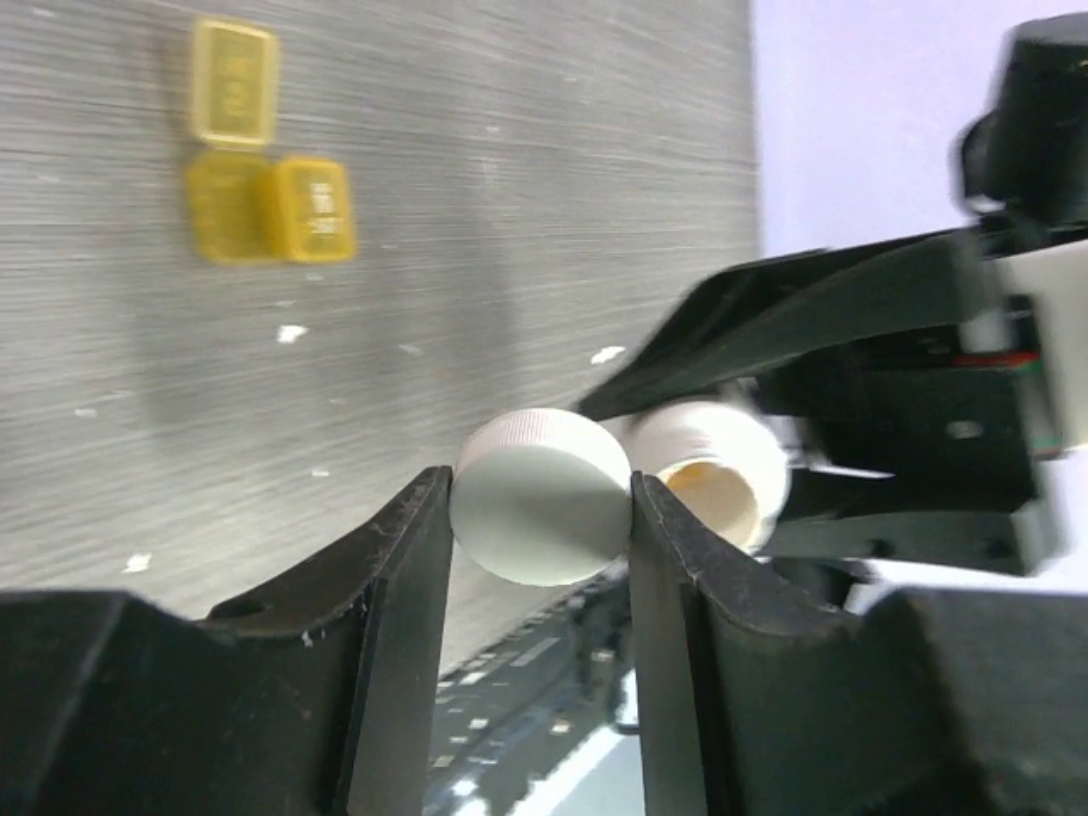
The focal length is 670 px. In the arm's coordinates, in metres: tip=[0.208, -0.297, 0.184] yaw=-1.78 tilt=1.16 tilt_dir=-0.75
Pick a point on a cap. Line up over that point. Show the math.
Cap: at (541, 476)
Spot straight below the gripper: (534, 486)
Gap right in the picture ≈ -0.011 m
Gap up in the picture ≈ 0.004 m
Picture right, in the arm's axes = (cos(yaw), sin(yaw)) = (cos(-1.78), sin(-1.78)) = (-0.208, -0.978)
Picture up, in the arm's axes = (-sin(yaw), cos(yaw)) = (0.978, -0.208)
Move = gap right · picture right + gap up · picture up = -0.011 · (-0.208, -0.978) + 0.004 · (0.978, -0.208) = (0.006, 0.010) m
Target = tip + move = (0.208, -0.297) + (0.006, 0.010) = (0.214, -0.287) m
Length of the move = √(0.006² + 0.010²) = 0.012 m
Lined up before moving (within 0.02 m)? 0.012 < 0.02, so yes
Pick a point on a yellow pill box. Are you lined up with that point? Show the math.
Yellow pill box: at (235, 55)
Spot straight below the gripper: (534, 486)
Gap right in the picture ≈ -0.007 m
Gap up in the picture ≈ 0.143 m
Picture right, in the arm's axes = (cos(yaw), sin(yaw)) = (cos(-1.78), sin(-1.78)) = (-0.208, -0.978)
Picture up, in the arm's axes = (-sin(yaw), cos(yaw)) = (0.978, -0.208)
Move = gap right · picture right + gap up · picture up = -0.007 · (-0.208, -0.978) + 0.143 · (0.978, -0.208) = (0.141, -0.023) m
Target = tip + move = (0.208, -0.297) + (0.141, -0.023) = (0.349, -0.320) m
Length of the move = √(0.141² + (-0.023)²) = 0.143 m
Lined up (within 0.02 m)? 0.143 ≥ 0.02, so no
